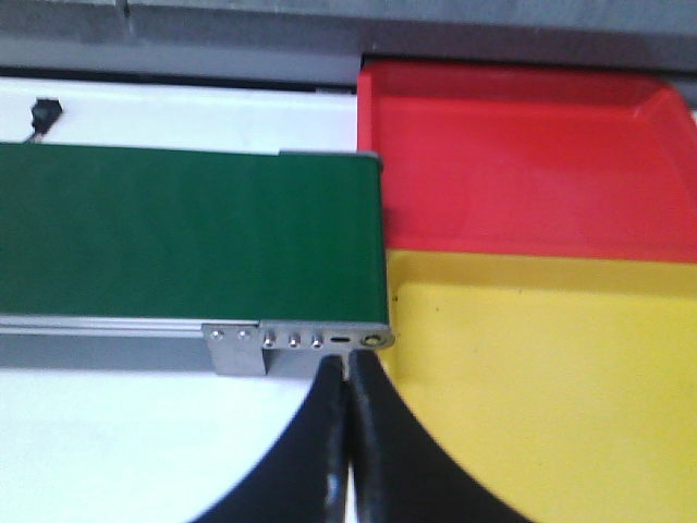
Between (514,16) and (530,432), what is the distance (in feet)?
1.224

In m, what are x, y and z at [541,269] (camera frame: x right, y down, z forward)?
(0.150, 0.016, 0.411)

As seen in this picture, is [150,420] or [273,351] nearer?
[150,420]

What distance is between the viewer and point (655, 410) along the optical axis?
1.206 feet

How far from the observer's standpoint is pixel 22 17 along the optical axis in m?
0.503

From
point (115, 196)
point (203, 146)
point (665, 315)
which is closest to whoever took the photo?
point (115, 196)

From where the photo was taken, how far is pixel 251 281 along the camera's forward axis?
1.102 ft

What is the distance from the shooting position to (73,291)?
32.6 cm

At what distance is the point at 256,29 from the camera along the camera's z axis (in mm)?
512

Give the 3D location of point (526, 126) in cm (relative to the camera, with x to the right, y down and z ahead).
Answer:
(18.5, -12.5, 55.1)

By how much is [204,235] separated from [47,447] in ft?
0.530

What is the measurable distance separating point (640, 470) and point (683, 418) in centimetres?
5.4

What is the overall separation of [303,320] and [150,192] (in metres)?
0.151

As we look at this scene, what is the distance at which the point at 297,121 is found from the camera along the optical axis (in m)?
0.539

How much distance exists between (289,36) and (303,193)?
212 mm

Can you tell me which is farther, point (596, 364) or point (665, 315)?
point (665, 315)

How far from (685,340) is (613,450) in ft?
0.376

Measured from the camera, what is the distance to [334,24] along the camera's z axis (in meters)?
0.507

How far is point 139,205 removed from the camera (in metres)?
0.370

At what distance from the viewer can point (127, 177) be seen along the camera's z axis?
38.6 cm

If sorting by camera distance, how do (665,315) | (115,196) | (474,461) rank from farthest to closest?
1. (665,315)
2. (115,196)
3. (474,461)

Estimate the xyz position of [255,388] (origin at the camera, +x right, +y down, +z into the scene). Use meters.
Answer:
(-0.061, 0.095, 0.366)

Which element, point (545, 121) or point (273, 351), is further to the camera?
point (545, 121)
